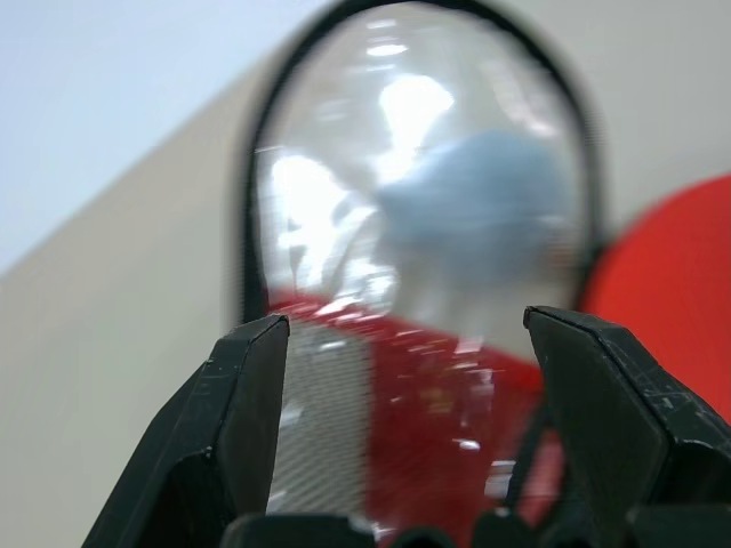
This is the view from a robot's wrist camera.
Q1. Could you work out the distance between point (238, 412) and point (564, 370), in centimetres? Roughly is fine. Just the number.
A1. 6

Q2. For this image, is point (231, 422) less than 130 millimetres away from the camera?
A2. yep

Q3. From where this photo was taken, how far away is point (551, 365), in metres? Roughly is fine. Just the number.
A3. 0.09

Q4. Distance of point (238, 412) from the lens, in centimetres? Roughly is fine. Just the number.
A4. 7

